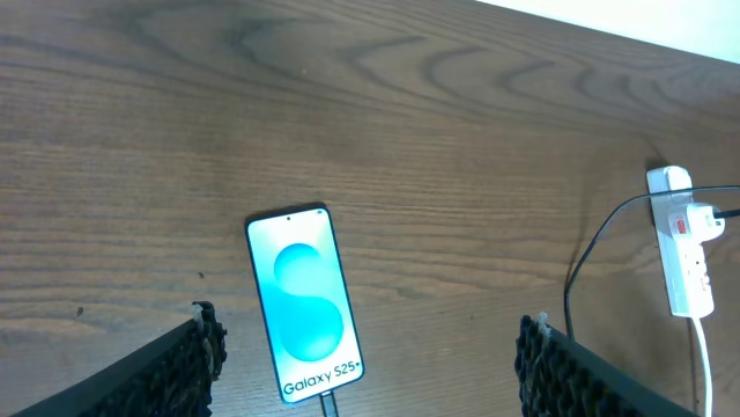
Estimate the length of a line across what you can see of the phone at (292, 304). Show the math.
True size ≈ 7.2 cm
Edges: (263, 311), (346, 293)
Size in pixels = √((346 − 263)² + (311 − 293)²) = 85 px
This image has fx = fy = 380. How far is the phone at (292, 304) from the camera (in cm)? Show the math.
Depth = focal length × true size / size in pixels = 380 × 7.2 / 85 = 32.2 cm
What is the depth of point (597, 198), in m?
0.490
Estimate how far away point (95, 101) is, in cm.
29.5
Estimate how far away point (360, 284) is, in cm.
35.3
